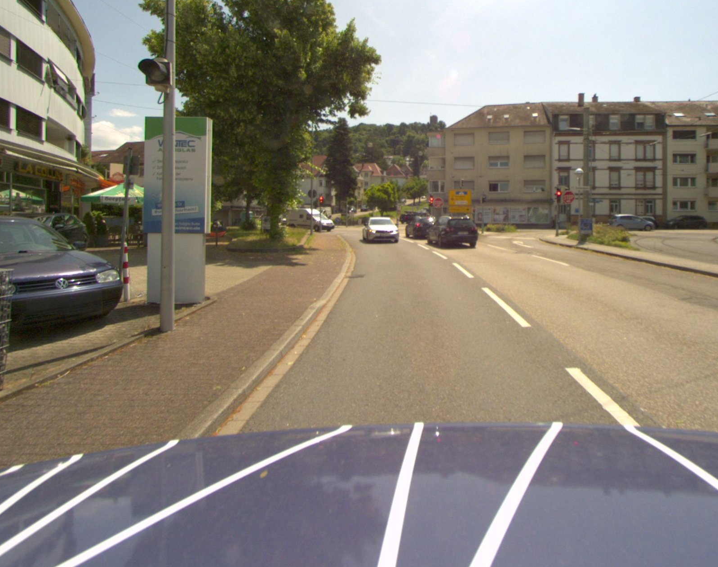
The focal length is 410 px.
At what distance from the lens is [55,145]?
2371 cm

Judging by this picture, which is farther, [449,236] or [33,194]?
[33,194]

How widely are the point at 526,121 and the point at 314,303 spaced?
4675 cm

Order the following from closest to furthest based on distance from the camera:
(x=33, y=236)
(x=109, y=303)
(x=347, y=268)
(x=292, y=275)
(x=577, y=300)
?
(x=109, y=303)
(x=33, y=236)
(x=577, y=300)
(x=292, y=275)
(x=347, y=268)

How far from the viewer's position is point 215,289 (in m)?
9.71

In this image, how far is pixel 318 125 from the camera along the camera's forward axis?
18.6m

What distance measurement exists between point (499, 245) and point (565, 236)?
7.90 m

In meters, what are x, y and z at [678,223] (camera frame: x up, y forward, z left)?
(6.07, 39.17, -34.59)

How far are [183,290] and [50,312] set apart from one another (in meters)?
2.02

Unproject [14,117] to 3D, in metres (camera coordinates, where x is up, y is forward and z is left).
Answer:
(6.57, 17.35, 13.20)

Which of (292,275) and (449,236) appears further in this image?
(449,236)

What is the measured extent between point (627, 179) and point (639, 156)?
316cm

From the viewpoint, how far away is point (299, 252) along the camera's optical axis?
16926 millimetres

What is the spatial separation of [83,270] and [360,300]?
4.34 metres

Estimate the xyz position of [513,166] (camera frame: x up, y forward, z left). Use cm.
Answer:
(1395, 4558, -1872)

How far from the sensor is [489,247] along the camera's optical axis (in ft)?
63.3

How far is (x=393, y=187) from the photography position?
7426 cm

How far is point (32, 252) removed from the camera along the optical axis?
22.7 ft

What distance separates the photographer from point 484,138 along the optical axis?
152 ft

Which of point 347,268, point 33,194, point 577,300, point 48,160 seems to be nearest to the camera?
point 577,300

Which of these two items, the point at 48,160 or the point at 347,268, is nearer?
the point at 347,268

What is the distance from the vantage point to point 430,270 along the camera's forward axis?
11967 millimetres

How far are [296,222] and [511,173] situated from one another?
25779mm
